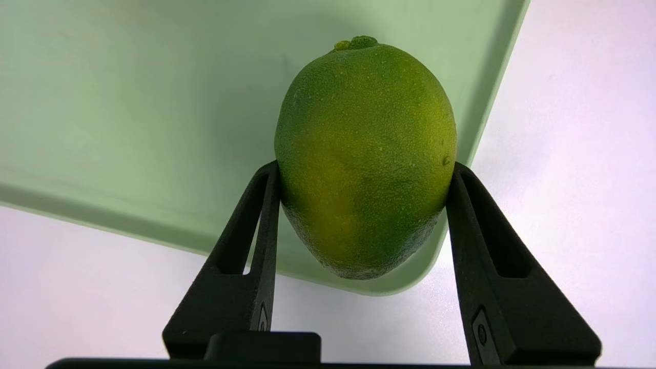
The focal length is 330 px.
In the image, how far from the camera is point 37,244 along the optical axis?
198 millimetres

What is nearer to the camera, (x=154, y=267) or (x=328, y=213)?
(x=328, y=213)

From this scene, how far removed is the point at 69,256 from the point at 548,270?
0.292 meters

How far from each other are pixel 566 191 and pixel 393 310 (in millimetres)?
124

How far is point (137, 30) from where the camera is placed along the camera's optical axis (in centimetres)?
16.8

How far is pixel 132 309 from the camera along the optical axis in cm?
20.9

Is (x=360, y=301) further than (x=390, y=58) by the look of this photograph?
Yes

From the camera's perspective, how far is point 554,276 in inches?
7.99

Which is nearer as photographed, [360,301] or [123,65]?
[123,65]

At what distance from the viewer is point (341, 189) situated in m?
0.103

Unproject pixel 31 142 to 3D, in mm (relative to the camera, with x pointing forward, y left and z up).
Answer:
(182, 165, 25)

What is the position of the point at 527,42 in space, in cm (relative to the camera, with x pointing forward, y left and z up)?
(17.2, -10.2, 7.5)

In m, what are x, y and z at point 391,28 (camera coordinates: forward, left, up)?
(0.168, -0.031, 0.080)

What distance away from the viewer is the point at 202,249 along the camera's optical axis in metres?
0.196

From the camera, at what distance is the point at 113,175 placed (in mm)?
186

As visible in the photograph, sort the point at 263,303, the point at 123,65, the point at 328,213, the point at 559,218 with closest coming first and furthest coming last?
the point at 263,303 < the point at 328,213 < the point at 123,65 < the point at 559,218

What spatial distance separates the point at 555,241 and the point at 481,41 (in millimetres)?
125

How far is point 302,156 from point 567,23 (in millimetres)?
163

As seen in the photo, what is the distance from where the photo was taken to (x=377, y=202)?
102 mm

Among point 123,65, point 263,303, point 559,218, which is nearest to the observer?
point 263,303

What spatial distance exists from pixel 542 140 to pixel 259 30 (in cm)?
16.3

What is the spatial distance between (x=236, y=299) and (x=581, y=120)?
0.200 meters

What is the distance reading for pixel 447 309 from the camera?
0.683 feet
